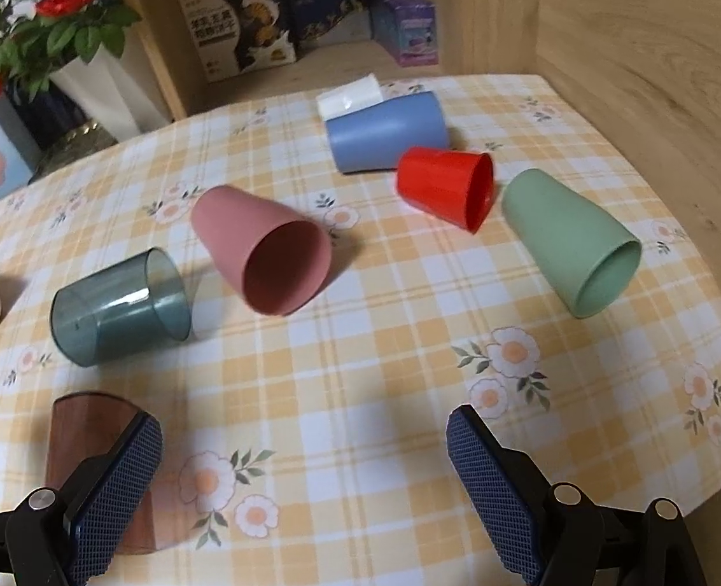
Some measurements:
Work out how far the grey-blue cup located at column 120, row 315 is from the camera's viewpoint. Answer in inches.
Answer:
Somewhere near 8.6 inches.
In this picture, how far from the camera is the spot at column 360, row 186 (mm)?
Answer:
Roughly 356 millimetres from the viewpoint.
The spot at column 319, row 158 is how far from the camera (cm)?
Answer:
Maybe 38.9 centimetres.
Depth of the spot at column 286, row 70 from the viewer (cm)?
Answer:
61.4 centimetres, roughly.
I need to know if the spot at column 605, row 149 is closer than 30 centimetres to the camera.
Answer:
no
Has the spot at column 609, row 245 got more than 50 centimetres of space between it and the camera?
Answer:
no
